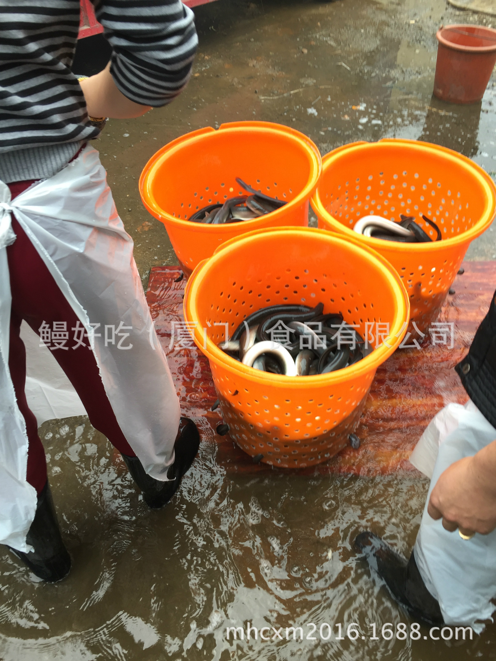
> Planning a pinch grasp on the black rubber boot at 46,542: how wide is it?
Approximately 0.115 m.
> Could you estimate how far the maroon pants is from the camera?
Approximately 1.108 m.
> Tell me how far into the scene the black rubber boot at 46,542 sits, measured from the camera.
Approximately 1.235 m.
